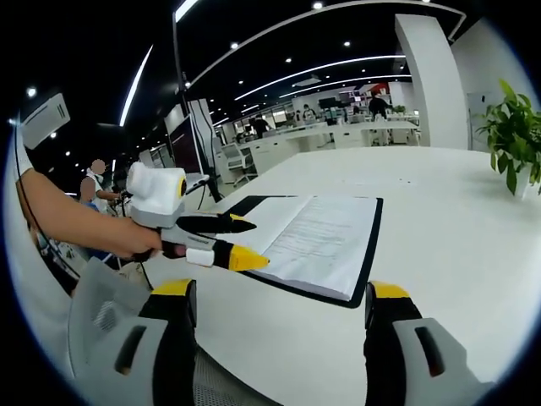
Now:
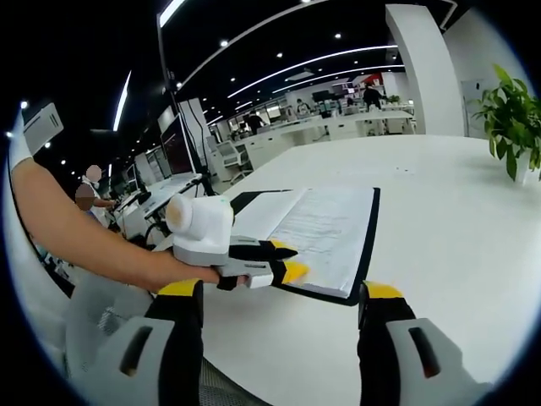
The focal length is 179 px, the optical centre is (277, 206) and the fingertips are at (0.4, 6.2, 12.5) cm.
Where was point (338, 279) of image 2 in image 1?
[341, 283]
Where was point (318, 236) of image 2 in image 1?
[322, 241]
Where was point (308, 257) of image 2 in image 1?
[312, 260]
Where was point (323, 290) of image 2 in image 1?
[326, 293]
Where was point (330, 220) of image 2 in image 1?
[334, 227]
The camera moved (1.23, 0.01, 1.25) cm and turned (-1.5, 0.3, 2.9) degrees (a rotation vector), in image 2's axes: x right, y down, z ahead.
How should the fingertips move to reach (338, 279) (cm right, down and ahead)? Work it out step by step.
In image 1: (341, 283)
Lens distortion: too large to triangulate
Depth by eye ~ 21.5 cm
Right of the camera ~ 8.2 cm
Down from the camera ~ 9.7 cm
From the fingertips = (right, down, depth) - fingertips = (8.2, 9.7, 21.5) - (0.4, 6.2, 12.5) = (7.8, 3.5, 9.0) cm
Would the fingertips close on that exact spot? no
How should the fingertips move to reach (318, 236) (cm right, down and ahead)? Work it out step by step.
In image 1: (322, 241)
Lens distortion: small
Corrected for the turn = (322, 241) rotated by (1.5, -0.3, -2.9) degrees = (322, 234)
Shift in x = 322 - 318 = 4 px, too small to triangulate
Depth by eye ~ 31.2 cm
Right of the camera ~ 7.3 cm
Down from the camera ~ 5.3 cm
From the fingertips = (right, down, depth) - fingertips = (7.3, 5.3, 31.2) - (0.4, 6.2, 12.5) = (6.9, -0.9, 18.7) cm
Would the fingertips close on that exact spot? no
